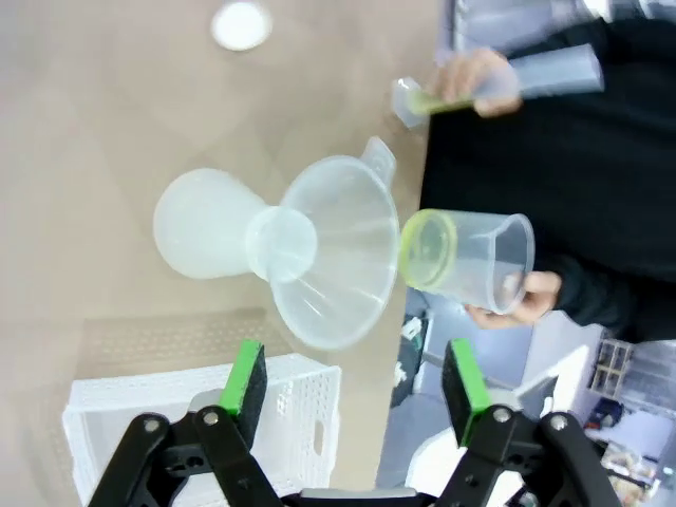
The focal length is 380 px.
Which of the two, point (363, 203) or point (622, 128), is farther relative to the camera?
point (622, 128)

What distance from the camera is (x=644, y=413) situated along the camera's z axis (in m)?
4.45

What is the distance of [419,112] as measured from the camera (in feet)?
1.53

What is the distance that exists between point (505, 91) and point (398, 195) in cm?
21.1

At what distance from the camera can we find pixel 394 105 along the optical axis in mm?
484

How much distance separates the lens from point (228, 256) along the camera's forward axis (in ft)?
0.81

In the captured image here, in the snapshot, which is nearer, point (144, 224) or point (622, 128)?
point (144, 224)

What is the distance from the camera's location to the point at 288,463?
474 millimetres

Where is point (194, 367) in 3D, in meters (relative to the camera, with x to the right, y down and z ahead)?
(-0.155, 0.114, 0.376)

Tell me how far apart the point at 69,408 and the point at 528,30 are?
10.644ft

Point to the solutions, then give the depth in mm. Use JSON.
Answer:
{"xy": [427, 250], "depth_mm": 383}

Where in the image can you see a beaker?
(482, 260)

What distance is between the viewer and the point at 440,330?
212.2cm

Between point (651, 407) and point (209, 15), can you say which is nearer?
point (209, 15)

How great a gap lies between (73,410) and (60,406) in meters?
0.08

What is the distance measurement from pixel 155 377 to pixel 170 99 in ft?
0.89

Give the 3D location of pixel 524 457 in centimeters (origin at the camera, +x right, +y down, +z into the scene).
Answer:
(5.1, 5.5, 8.7)

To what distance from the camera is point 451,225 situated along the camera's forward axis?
1.201 feet

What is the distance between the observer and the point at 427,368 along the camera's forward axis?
205.2 centimetres
